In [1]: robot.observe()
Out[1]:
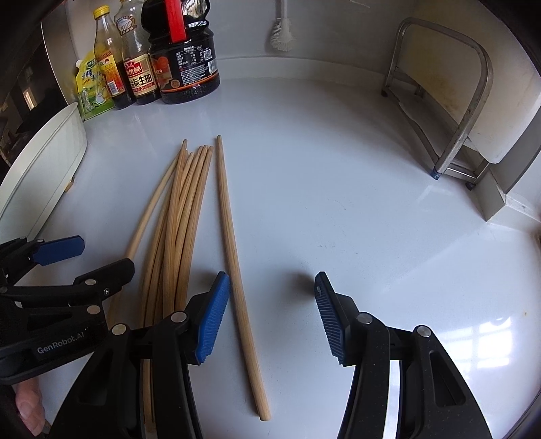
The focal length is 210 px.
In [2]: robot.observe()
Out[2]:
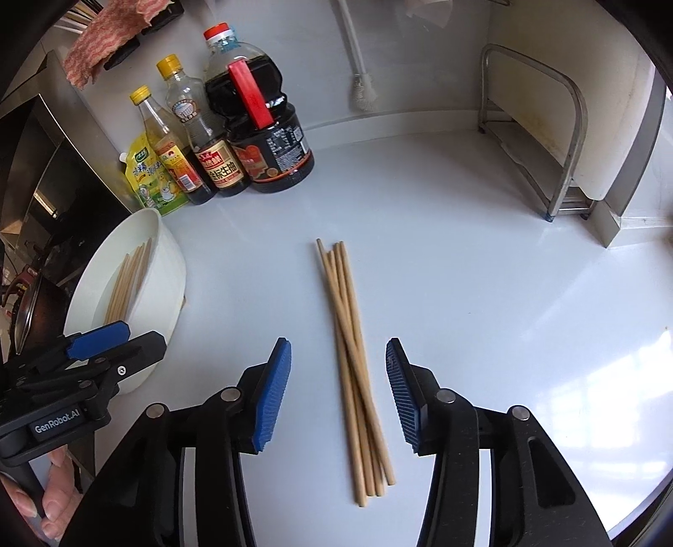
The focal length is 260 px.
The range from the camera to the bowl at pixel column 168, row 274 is 24.9 cm.
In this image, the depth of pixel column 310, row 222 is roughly 30.1 cm.
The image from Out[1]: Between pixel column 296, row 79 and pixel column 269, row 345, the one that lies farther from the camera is pixel column 296, row 79.
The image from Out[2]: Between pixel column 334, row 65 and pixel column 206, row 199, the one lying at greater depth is pixel column 206, row 199.
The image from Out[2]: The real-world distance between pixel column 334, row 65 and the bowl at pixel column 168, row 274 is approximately 35.8 cm.
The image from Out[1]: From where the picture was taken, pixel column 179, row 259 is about 13.0 cm away.
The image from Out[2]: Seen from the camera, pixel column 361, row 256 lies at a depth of 25.9 cm.
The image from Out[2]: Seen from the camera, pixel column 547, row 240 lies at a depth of 21.2 cm.
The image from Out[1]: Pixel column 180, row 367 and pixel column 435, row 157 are 27.0 cm apart.
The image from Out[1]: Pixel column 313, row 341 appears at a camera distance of 10.8 cm.
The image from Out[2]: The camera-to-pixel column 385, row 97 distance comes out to 31.0 cm.
